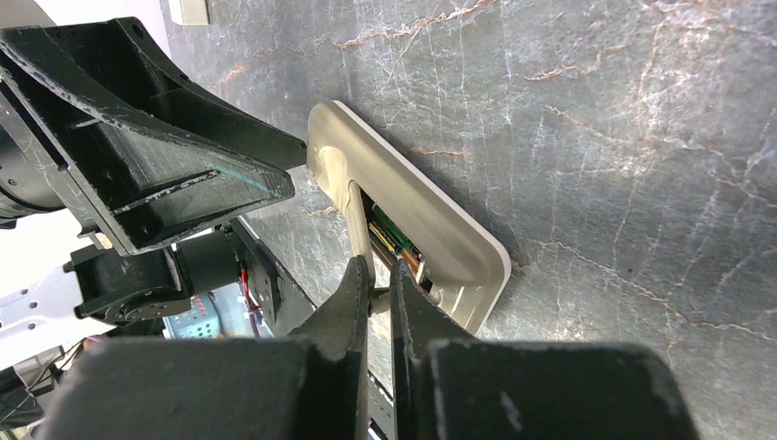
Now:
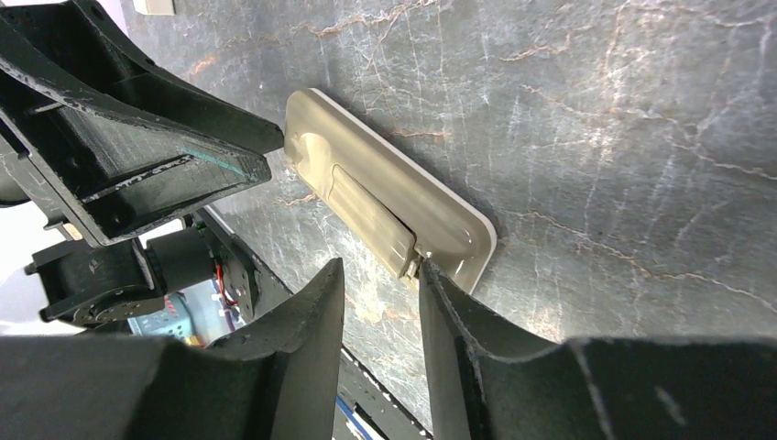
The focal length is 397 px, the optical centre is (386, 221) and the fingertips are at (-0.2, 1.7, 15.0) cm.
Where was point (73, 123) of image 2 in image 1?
[110, 137]
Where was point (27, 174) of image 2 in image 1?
[65, 185]
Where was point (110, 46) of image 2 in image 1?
[147, 62]
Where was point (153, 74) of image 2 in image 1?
[186, 90]
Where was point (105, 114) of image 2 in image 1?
[139, 130]
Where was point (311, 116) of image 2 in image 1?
[331, 130]
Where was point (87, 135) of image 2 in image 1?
[122, 149]
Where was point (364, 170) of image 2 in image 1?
[379, 187]
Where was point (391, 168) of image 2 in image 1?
[406, 186]
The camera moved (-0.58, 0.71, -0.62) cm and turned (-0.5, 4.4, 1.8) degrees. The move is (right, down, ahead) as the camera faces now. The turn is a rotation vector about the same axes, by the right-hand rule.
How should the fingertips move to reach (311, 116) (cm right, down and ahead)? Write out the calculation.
Same point in image 1: (331, 130)
Lens distortion: small
With the camera's turn undone = (331, 130) rotated by (0.5, -4.4, -1.8) degrees = (296, 127)
Parallax in x = 296 - 311 = -15 px
Pixels from centre = 296 - 386 = -90 px
Depth = (focal length · move right - pixels from centre · move ahead) / parallax = (397 · (-0.58) - (-90) · (-0.62)) / (-15) = (-230.26 - 55.8) / (-15) = -286.06 / (-15) = 19.1 cm
Right of the camera = (x - centre x) · depth / focal length = (311 - 386) · 19.1 / 397 = -3.6 cm
Down from the camera = (y - centre y) · depth / focal length = (116 - 221) · 19.1 / 397 = -5.1 cm
Offset = (right, down, depth) - fingertips = (-3.6, -5.1, 19.1) - (-0.2, 1.7, 15.0) = (-3.4, -6.8, 4.1) cm
Would closing now pinch that exact spot? no
